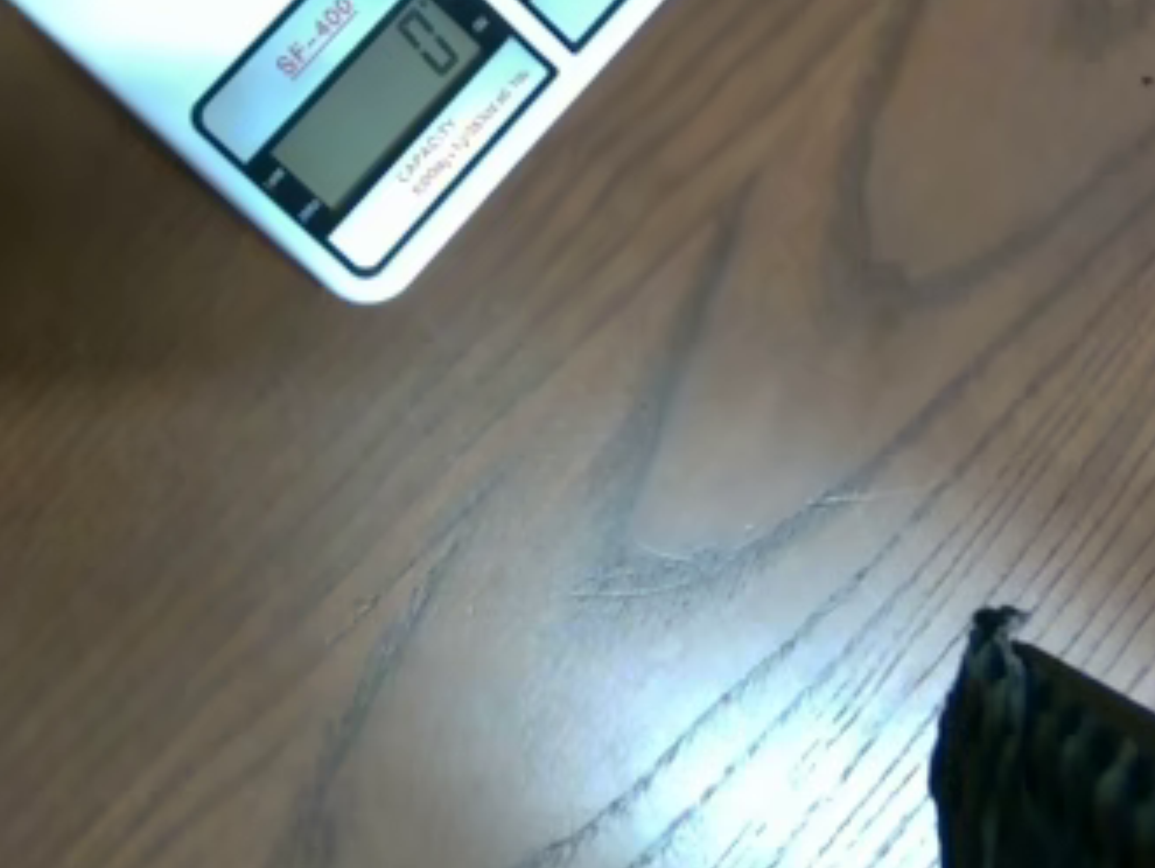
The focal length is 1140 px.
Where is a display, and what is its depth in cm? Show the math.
Location: (421, 54)
Opposite edges: (301, 183), (452, 18)
Span in the image = √((452 - 301)² + (183 - 18)²) = 224 px
Actual span ≈ 5.2 cm
Distance = focal length · actual span / span in the image = 1140 · 5.2 / 224 = 26.5 cm
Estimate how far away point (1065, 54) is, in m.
0.296
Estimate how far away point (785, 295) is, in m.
0.284
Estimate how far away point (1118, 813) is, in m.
0.077
